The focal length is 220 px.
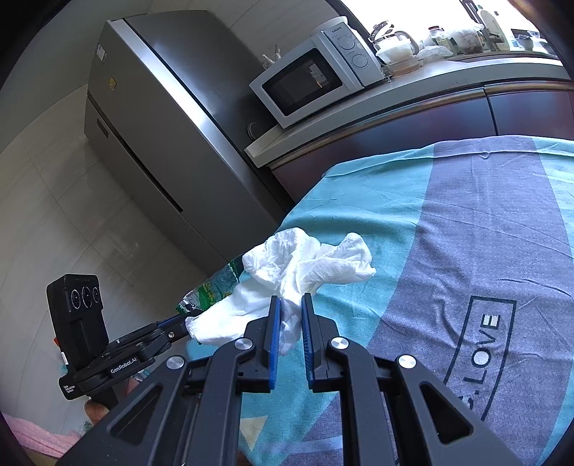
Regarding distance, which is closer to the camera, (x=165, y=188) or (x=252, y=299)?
(x=252, y=299)

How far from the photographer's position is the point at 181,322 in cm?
17.5

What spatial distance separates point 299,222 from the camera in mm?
323

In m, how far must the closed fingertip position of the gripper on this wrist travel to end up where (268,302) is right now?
0.015

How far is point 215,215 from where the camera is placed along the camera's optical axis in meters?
0.865

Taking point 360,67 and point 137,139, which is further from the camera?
point 137,139

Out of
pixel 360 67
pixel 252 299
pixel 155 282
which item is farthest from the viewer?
pixel 155 282

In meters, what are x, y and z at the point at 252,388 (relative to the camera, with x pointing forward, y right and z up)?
(0.064, -0.013, -0.048)

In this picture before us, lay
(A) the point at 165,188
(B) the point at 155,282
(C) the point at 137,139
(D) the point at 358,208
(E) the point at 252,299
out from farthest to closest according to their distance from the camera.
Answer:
(B) the point at 155,282 > (A) the point at 165,188 > (C) the point at 137,139 > (D) the point at 358,208 > (E) the point at 252,299

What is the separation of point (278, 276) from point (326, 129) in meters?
0.525

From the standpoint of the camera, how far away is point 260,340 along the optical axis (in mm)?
82

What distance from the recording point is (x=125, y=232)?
1.033 meters

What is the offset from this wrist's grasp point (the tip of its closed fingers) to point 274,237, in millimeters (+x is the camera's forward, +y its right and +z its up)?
(27, -11, 44)

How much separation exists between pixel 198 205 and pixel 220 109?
40.4cm

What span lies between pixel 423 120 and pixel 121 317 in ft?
5.074

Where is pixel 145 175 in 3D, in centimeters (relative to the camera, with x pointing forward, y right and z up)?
(84.8, -68.3, 35.0)

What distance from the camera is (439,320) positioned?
0.398 ft

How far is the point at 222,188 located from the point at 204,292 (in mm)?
613

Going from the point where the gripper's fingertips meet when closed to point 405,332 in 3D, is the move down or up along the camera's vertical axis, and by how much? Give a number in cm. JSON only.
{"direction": "down", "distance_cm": 2.3}

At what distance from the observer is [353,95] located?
1.853 feet

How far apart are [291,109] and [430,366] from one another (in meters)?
0.839

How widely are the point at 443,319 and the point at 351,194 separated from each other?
0.228m

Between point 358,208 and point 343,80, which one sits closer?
point 358,208

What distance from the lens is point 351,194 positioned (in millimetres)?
306

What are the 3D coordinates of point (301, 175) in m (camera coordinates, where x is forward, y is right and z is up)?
(0.675, 0.040, 0.232)

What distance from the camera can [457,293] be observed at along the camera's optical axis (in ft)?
0.403

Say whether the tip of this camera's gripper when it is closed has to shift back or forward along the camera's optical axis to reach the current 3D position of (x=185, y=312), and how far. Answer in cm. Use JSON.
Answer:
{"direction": "forward", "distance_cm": 5.8}
